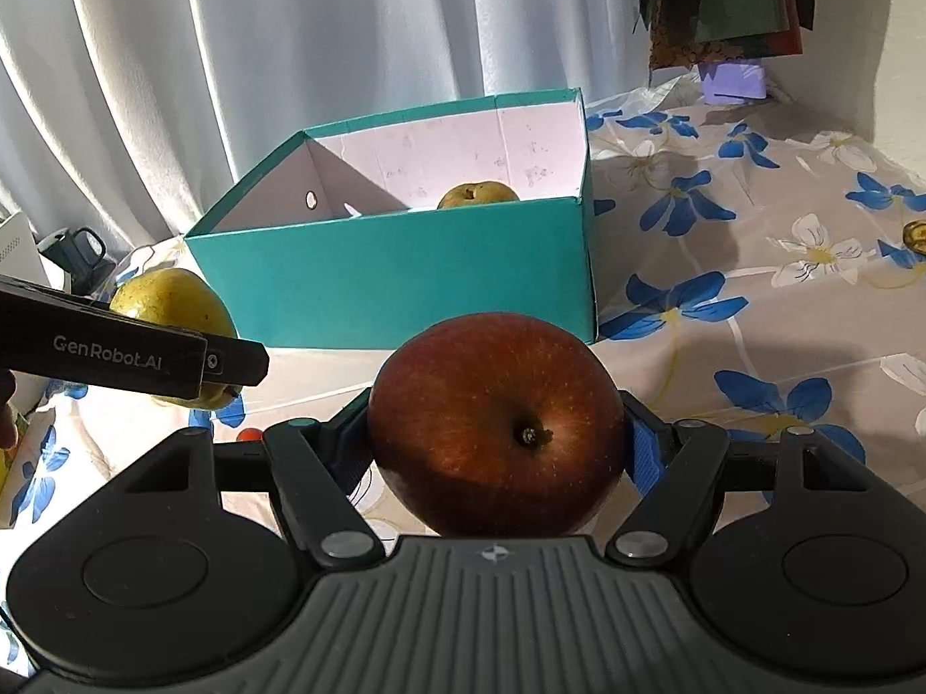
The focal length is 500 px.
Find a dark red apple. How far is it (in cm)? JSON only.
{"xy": [497, 432], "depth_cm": 9.8}
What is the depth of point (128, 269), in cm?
56.4
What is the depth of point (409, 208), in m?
0.519
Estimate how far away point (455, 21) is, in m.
0.563
